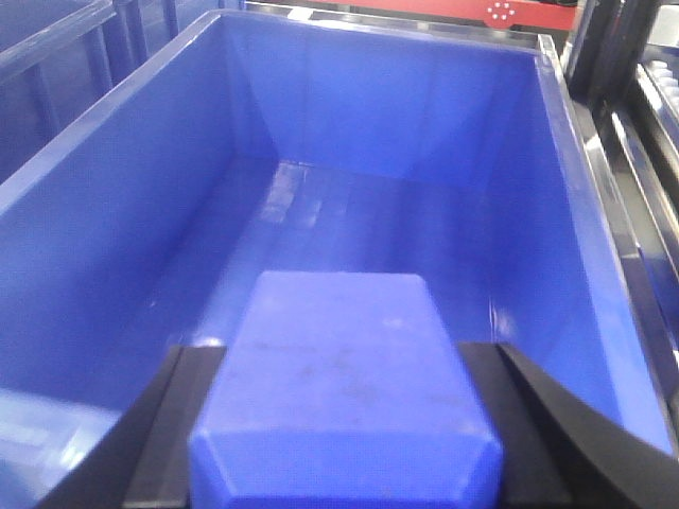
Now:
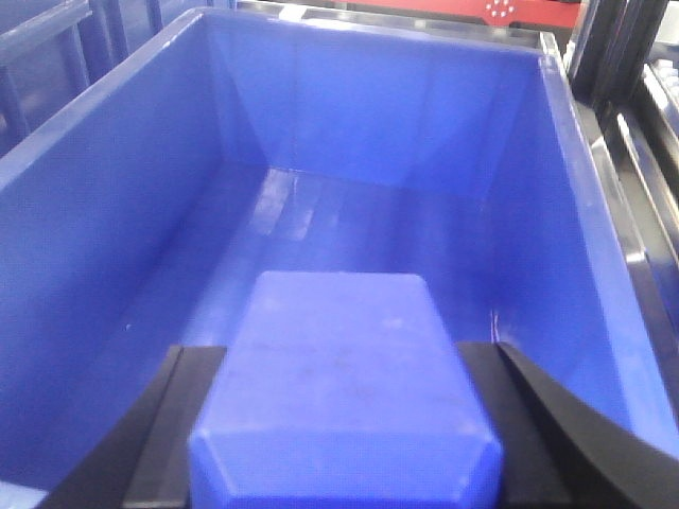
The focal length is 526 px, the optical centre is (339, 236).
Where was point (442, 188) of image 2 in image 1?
[444, 181]
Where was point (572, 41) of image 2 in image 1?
[569, 43]
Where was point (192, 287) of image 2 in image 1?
[210, 270]
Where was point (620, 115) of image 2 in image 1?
[614, 113]
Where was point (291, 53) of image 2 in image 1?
[302, 52]
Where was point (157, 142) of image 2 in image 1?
[179, 135]
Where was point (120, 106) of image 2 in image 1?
[148, 100]
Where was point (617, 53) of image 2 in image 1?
[613, 54]
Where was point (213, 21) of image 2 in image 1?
[230, 22]
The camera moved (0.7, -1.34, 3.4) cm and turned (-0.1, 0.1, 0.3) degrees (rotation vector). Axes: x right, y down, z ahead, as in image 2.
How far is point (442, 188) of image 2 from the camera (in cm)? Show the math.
In image 1: (444, 181)
Lens distortion: small
Corrected for the turn = (444, 181) rotated by (0.1, -0.1, -0.3) degrees = (443, 180)
Disparity in y = 180 - 188 = -8 px, too small to triangulate
Depth by eye ≈ 59.6 cm
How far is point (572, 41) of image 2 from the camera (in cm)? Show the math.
In image 1: (569, 43)
Lens distortion: small
Corrected for the turn = (569, 43) rotated by (0.1, -0.1, -0.3) degrees = (567, 41)
Disparity in x = 567 - 572 = -5 px, too small to triangulate
Depth by eye ≈ 78.7 cm
